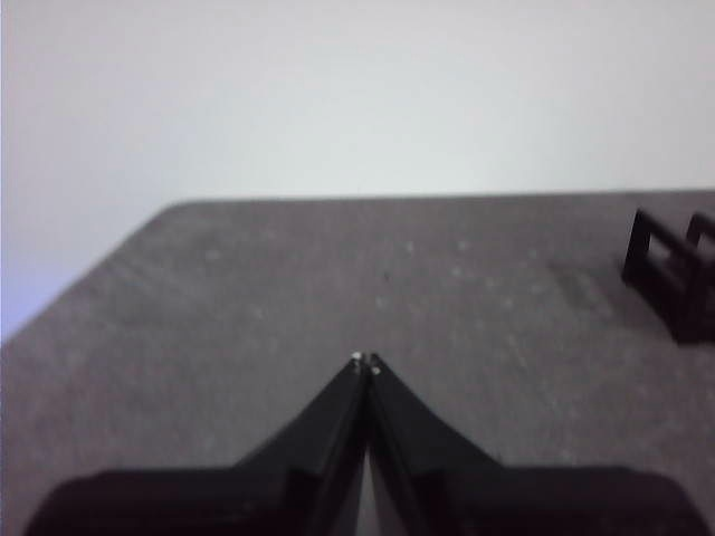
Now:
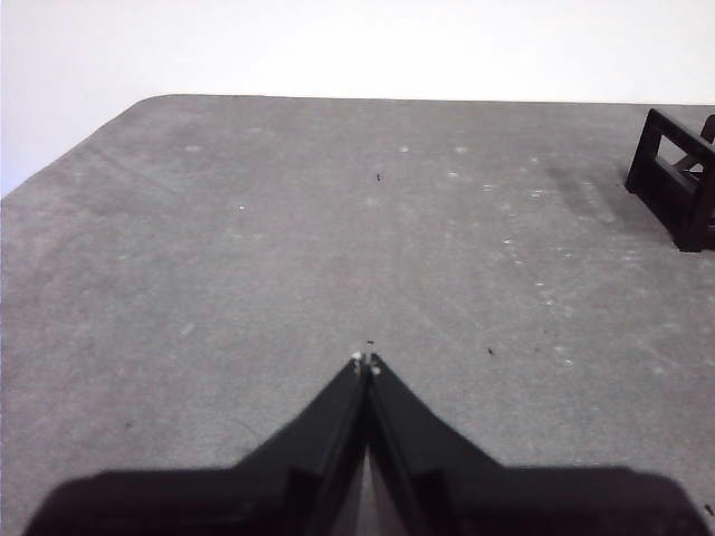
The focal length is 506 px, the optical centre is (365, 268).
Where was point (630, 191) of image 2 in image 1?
[627, 284]
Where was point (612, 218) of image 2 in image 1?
[611, 313]
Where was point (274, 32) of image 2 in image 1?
[287, 144]
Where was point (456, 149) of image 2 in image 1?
[459, 245]
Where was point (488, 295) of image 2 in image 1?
[495, 398]
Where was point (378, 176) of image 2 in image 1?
[386, 276]
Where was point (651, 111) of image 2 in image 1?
[639, 210]
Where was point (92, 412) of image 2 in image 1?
hidden
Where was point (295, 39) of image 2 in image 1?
[306, 149]
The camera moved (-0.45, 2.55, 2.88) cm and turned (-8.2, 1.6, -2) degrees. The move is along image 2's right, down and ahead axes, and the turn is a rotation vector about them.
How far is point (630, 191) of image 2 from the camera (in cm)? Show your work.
Same point in image 1: (627, 284)
Lens distortion: small
Corrected for the turn = (627, 284) rotated by (8.2, -1.6, 2) degrees = (611, 220)
Disparity in y = 220 - 191 = 29 px
Pixels from centre = 220 - 268 = -48 px
Depth = (focal length * move down - pixels from centre * move ahead) / disparity = (506 * 2.55 - (-48) * 2.88) / 29 = (1290.3 - (-138.24)) / 29 = 1428.54 / 29 = 49.3 cm
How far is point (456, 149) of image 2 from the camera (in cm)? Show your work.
Same point in image 1: (459, 245)
Lens distortion: small
Corrected for the turn = (459, 245) rotated by (8.2, -1.6, 2) degrees = (448, 175)
Disparity in y = 175 - 149 = 26 px
Pixels from centre = 175 - 268 = -93 px
Depth = (focal length * move down - pixels from centre * move ahead) / disparity = (506 * 2.55 - (-93) * 2.88) / 26 = (1290.3 - (-267.84)) / 26 = 1558.14 / 26 = 59.9 cm
